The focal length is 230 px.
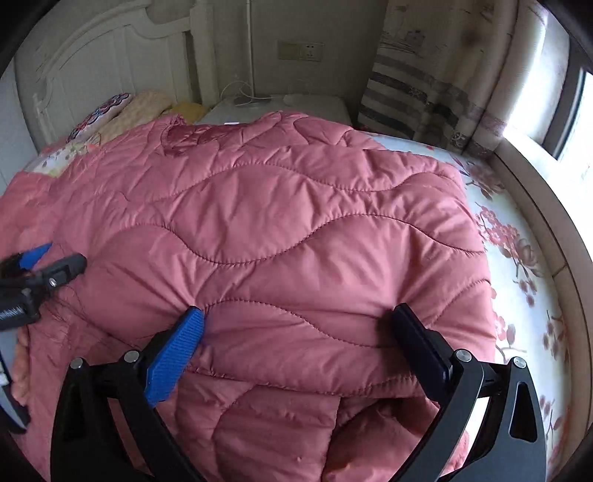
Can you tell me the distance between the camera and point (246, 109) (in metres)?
0.706

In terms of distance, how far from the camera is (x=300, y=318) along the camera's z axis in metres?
0.097

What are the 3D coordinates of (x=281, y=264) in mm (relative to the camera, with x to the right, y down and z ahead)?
(-8, 9, 111)

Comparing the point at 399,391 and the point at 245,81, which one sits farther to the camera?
the point at 245,81

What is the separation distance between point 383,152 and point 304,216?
101 mm

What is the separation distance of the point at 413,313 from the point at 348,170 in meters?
0.104

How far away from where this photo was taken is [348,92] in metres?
0.794

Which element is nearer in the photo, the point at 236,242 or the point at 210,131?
the point at 236,242

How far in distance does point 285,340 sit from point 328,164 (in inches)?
4.79

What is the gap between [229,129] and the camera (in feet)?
0.833

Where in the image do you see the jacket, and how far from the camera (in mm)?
(296,222), 124 mm

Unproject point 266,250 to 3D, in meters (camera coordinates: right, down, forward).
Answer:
(-0.016, 0.003, 0.115)

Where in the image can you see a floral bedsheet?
[519,259]

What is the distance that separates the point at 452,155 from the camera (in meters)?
0.280

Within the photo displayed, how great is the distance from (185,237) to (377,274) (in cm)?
10.6

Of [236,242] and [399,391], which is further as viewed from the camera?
[236,242]

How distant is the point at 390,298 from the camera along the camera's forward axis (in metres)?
0.103

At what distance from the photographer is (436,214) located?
0.127 m

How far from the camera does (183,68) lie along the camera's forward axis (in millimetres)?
667
